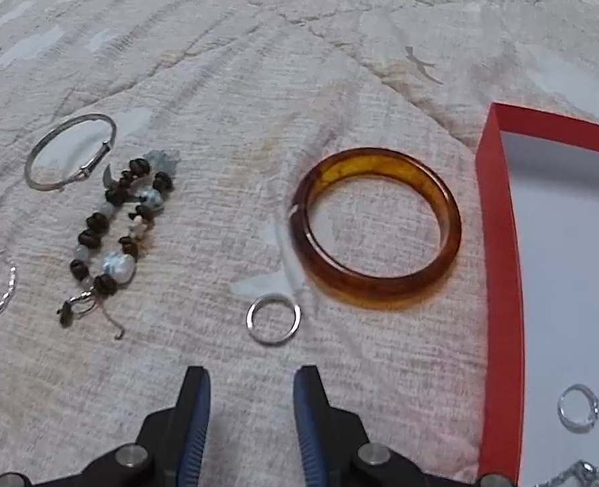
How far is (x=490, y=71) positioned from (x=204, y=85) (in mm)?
191

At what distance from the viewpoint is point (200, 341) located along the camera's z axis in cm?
15.1

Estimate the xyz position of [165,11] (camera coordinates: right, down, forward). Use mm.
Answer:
(-123, -229, 337)

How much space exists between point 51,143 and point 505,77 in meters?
0.307

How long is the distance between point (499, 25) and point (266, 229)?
30.0 cm

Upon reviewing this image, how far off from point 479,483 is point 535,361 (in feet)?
0.307

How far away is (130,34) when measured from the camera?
0.311 meters

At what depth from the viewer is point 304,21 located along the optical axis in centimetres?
29.5

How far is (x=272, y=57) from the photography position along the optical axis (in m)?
0.257

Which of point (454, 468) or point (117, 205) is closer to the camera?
point (454, 468)

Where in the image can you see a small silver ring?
(273, 320)

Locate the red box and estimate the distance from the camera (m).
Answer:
(501, 248), 0.143 m

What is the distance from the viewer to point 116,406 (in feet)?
0.451

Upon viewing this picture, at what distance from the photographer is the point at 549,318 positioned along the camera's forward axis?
0.150 m

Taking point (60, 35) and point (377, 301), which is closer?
point (377, 301)

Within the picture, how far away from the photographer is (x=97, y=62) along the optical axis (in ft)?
0.942

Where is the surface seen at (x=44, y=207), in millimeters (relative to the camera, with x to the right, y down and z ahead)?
(-142, -22, 198)

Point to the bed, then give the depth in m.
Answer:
(324, 42), 0.268 m

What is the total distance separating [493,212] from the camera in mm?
157

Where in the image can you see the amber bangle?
(378, 237)

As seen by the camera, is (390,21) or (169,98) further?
(390,21)
